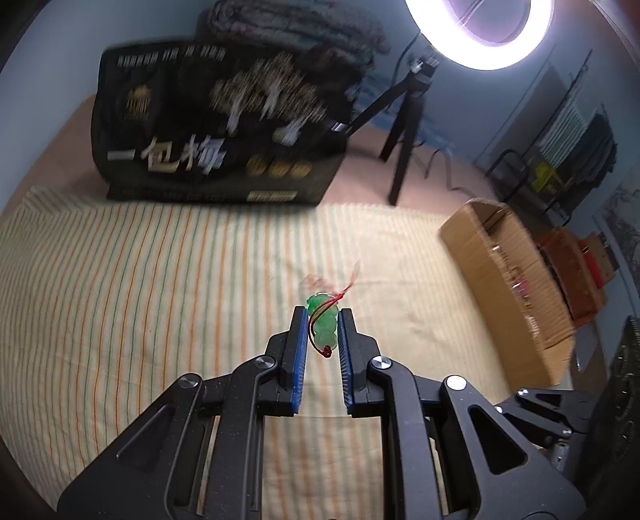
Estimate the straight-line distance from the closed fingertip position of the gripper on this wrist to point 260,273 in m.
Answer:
0.081

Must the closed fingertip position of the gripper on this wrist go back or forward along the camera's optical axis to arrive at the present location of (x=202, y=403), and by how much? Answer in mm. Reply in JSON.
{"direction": "back", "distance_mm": 68}

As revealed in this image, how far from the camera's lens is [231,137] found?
6.98 inches

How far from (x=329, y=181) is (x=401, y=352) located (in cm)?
17.1

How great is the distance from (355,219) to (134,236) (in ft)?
0.721

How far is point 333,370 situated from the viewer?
0.542ft

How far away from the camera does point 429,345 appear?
0.663 ft

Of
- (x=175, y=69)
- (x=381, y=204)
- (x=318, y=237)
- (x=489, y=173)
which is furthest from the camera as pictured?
(x=489, y=173)

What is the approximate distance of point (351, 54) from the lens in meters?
0.155

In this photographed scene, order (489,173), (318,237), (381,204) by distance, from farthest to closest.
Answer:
(489,173) → (381,204) → (318,237)

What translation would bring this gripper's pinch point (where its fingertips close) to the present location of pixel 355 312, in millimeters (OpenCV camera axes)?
(29, 14, 69)

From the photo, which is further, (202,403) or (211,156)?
(211,156)

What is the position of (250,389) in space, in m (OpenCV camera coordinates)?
(-0.022, 0.042, 0.065)

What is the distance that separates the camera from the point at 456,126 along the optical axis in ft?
4.992

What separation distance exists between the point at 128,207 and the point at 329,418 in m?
0.244

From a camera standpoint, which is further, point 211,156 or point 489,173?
point 489,173

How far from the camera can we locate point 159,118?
0.473 feet

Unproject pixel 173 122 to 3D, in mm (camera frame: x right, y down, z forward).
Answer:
(-118, -105, 151)

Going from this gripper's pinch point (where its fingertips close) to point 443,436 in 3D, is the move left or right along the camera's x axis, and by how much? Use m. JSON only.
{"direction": "right", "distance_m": 0.039}

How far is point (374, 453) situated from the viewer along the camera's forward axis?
134 millimetres

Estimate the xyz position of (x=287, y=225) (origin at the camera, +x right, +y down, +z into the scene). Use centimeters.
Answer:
(-3.2, -2.6, 23.0)

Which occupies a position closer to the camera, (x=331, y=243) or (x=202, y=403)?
(x=202, y=403)

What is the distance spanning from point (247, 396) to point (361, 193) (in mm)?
281

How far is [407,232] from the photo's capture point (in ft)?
0.934

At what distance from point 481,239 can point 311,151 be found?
204mm

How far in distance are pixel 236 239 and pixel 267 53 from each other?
15.7 cm

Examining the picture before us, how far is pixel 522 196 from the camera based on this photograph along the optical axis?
183.2 cm
